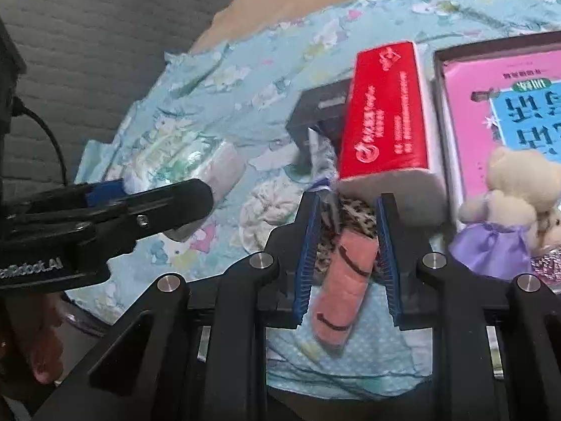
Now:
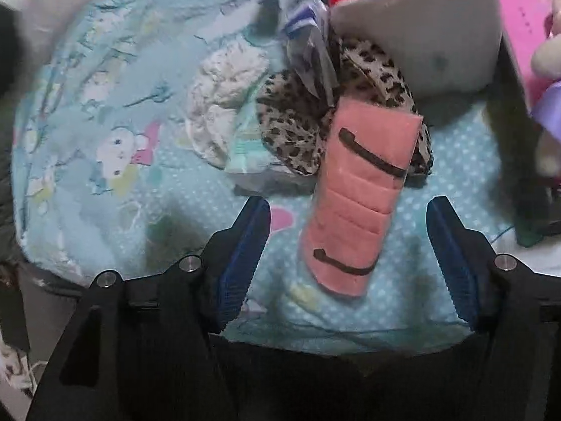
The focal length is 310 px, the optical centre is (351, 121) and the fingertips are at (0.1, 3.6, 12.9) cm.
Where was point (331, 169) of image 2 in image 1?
[333, 270]
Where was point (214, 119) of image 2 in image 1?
[263, 231]
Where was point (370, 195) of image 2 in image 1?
[350, 285]
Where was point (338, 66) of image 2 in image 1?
[341, 213]
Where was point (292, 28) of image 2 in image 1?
[315, 189]
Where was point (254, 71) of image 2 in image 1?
[293, 203]
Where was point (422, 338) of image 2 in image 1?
[387, 385]
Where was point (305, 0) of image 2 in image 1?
[325, 169]
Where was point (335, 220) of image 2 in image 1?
[331, 297]
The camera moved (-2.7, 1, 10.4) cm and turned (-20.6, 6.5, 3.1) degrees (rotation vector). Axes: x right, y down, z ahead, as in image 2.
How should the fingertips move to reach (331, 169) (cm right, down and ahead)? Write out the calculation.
Same point in image 1: (333, 270)
Lens distortion: noticeable, but triangulation still works here
Corrected for the turn = (333, 270) rotated by (20.6, -6.5, -3.1) degrees = (305, 151)
Parallax in x = 305 - 331 = -26 px
Pixels from centre = 305 - 351 = -46 px
Depth = (focal length * move right - pixels from centre * move ahead) / parallax = (310 * (-2.7) - (-46) * 10.4) / (-26) = (-837 - (-478.4)) / (-26) = -358.6 / (-26) = 13.8 cm
Right of the camera = (x - centre x) * depth / focal length = (331 - 351) * 13.8 / 310 = -0.9 cm
Down from the camera = (y - centre y) * depth / focal length = (169 - 121) * 13.8 / 310 = 2.1 cm
Offset = (right, down, depth) - fingertips = (-0.9, 2.1, 13.8) - (0.1, 3.6, 12.9) = (-1.0, -1.5, 0.9) cm
Is that point where the fingertips would close? maybe
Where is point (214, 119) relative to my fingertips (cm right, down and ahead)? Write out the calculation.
Same point in image 1: (263, 231)
Lens distortion: too large to triangulate
Depth by eye ≈ 19.1 cm
Right of the camera ≈ -9.0 cm
Down from the camera ≈ -0.1 cm
Offset = (right, down, depth) - fingertips = (-9.0, -0.1, 19.1) - (0.1, 3.6, 12.9) = (-9.1, -3.7, 6.2) cm
Is that point where the fingertips would close? no
